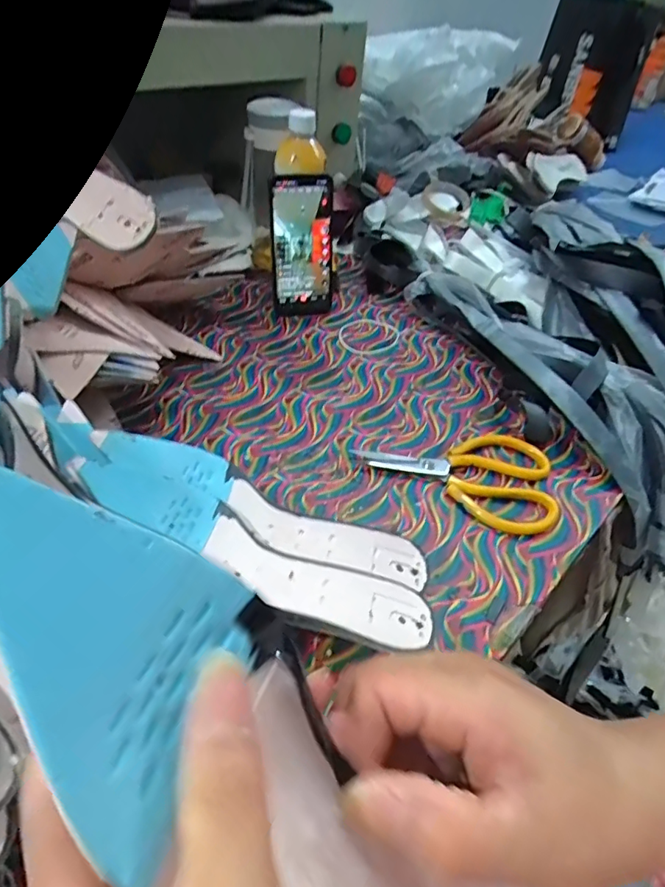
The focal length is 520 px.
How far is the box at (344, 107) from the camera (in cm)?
78.9
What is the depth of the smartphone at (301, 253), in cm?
64.7
